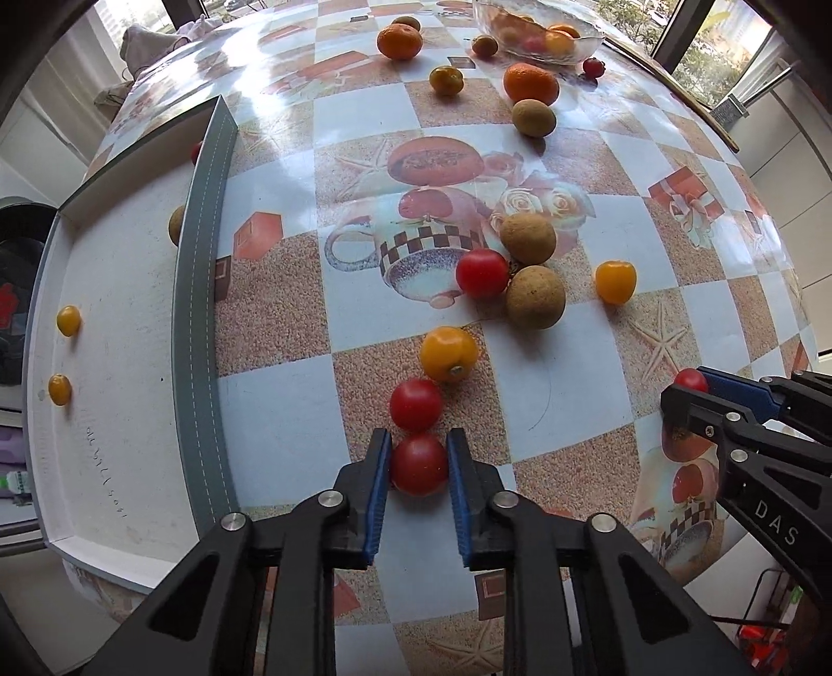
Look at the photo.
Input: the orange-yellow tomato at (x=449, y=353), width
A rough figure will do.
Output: 2 cm
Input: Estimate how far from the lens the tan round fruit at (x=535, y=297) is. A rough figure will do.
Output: 11 cm
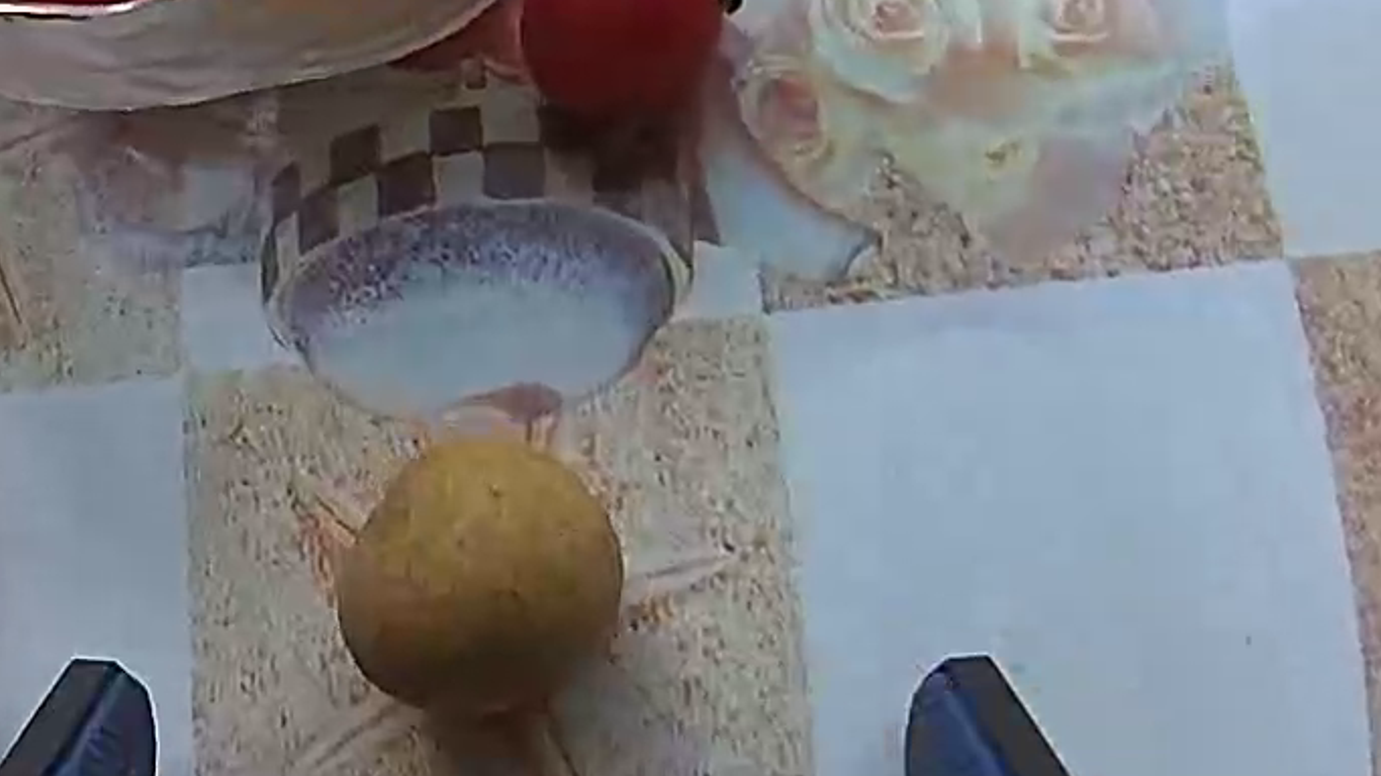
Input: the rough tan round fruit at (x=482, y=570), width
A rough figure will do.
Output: 2 cm
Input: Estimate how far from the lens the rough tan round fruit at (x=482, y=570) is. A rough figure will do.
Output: 11 cm
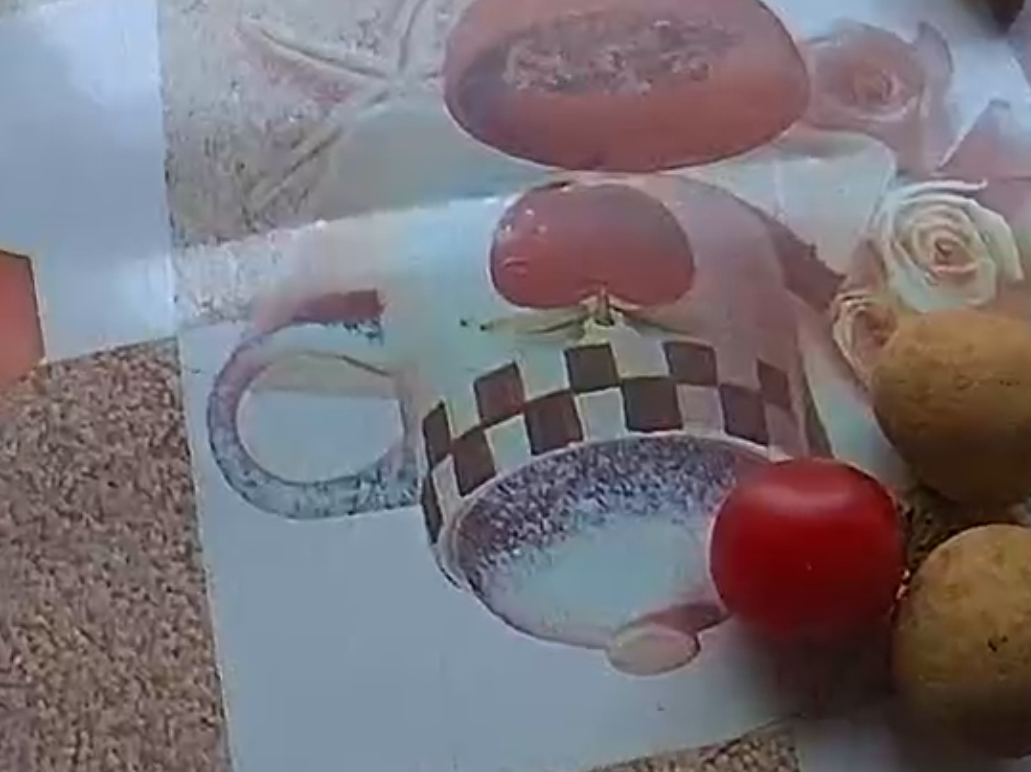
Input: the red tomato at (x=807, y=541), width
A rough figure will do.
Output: 2 cm
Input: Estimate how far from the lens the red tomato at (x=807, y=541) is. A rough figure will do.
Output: 12 cm
